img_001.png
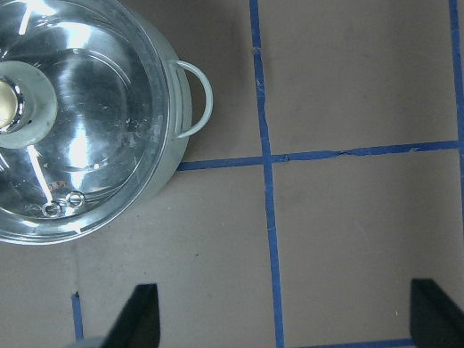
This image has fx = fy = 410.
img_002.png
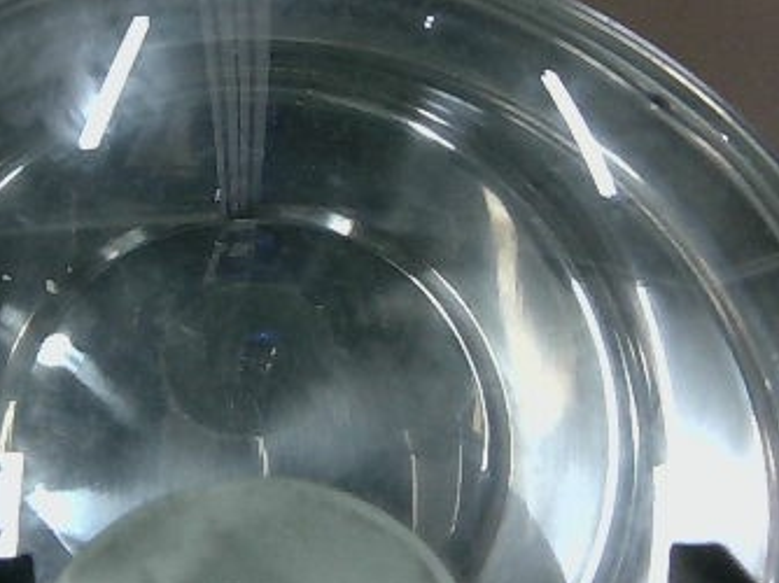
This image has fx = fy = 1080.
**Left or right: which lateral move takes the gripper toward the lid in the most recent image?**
left

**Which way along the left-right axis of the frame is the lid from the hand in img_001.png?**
left

